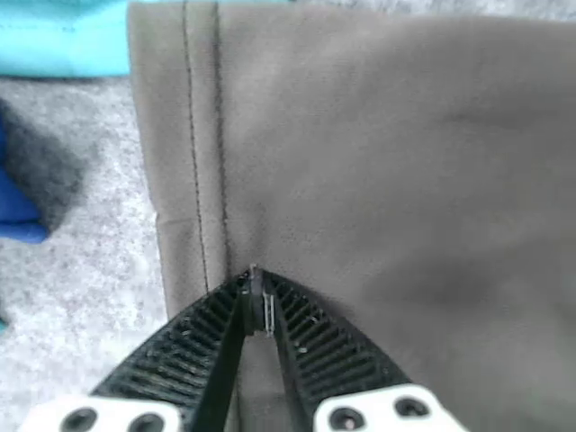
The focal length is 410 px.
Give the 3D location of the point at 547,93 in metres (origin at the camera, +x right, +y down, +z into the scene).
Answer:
(0.064, -0.028, 0.098)

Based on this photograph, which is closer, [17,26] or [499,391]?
[17,26]

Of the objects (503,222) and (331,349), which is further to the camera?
(503,222)

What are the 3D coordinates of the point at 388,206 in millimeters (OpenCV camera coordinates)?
(29, -1, 108)

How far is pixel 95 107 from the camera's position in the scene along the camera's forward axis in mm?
109

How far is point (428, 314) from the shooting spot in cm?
11.7

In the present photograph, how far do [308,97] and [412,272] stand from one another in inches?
2.16

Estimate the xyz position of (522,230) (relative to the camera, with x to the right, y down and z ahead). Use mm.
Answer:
(65, 5, 109)

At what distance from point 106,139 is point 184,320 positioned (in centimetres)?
5.3

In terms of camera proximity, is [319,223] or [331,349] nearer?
[331,349]

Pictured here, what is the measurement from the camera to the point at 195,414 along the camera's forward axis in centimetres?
7.3

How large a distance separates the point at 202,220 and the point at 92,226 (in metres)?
0.036

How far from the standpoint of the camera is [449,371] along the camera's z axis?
0.120m

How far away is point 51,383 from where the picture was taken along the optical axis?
5.40 inches

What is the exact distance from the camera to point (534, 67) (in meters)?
0.096

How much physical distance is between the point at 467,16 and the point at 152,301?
4.50 inches

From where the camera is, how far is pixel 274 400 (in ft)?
0.412

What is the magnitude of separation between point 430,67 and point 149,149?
7.1 cm

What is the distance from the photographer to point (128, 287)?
0.125m

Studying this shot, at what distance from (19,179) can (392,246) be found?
0.345 ft

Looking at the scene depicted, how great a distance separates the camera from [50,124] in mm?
110
